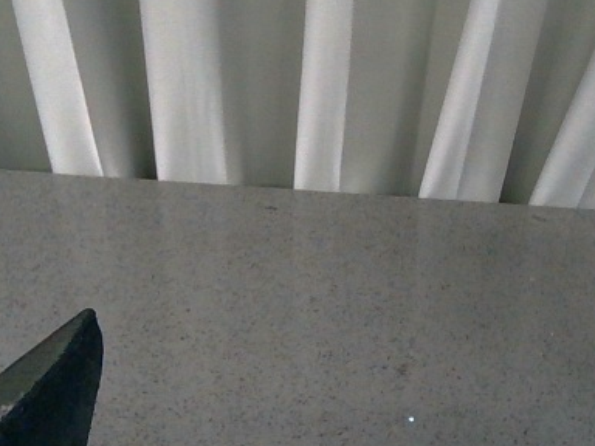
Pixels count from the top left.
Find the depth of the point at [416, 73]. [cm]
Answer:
61.1 cm.
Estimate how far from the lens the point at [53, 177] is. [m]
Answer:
0.697 m.
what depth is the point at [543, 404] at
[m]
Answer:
0.434 m.
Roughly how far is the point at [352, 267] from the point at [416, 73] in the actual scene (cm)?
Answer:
20.6 cm.
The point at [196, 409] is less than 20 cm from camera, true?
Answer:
No.
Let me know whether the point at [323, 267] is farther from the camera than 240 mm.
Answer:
Yes.
